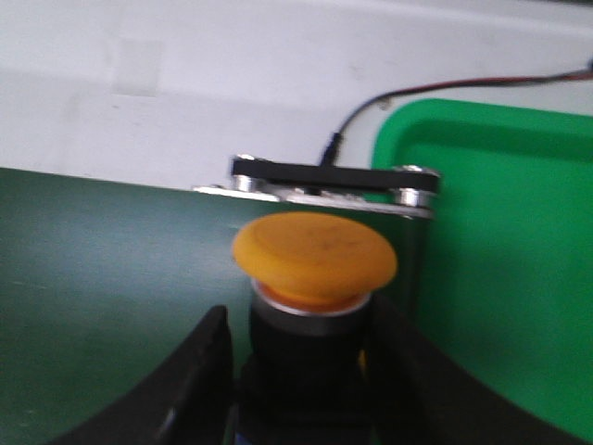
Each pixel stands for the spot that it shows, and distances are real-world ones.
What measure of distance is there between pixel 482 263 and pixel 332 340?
237 mm

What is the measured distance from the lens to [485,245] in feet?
1.005

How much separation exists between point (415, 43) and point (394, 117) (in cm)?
7.4

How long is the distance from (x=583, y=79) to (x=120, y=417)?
0.357m

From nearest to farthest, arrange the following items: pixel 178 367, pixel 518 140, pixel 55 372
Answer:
pixel 178 367 → pixel 55 372 → pixel 518 140

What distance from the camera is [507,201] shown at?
30.9 centimetres

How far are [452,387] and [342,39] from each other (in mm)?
289

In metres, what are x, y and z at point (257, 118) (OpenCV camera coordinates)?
(-0.025, -0.064, 0.314)

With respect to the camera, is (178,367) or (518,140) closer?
(178,367)

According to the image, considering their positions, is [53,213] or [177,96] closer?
[53,213]

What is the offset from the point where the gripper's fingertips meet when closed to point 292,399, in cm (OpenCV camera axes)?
(-0.3, 1.0, -1.3)

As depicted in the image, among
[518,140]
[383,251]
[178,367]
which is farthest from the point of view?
[518,140]

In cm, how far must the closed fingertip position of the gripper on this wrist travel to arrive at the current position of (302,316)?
2.1

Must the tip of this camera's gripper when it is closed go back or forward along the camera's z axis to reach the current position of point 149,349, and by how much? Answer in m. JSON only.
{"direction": "forward", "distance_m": 0.114}

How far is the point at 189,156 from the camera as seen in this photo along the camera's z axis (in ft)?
1.017

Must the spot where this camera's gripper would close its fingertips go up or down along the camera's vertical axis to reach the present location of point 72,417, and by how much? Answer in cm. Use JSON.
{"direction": "down", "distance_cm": 6.9}

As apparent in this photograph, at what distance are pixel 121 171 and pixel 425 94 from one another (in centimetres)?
21.4

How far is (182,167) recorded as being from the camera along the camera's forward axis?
30.9 cm

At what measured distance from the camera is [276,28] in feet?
1.055

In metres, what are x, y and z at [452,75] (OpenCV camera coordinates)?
(0.110, -0.094, 0.319)

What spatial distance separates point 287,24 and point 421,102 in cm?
11.1

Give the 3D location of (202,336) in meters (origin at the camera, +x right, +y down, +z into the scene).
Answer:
(-0.019, 0.026, 0.093)

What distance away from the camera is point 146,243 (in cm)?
23.5

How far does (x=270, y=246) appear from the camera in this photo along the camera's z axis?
10.6 centimetres

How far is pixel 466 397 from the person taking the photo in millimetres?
71

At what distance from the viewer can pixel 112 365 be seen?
0.753 feet

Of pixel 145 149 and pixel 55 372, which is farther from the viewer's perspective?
pixel 145 149
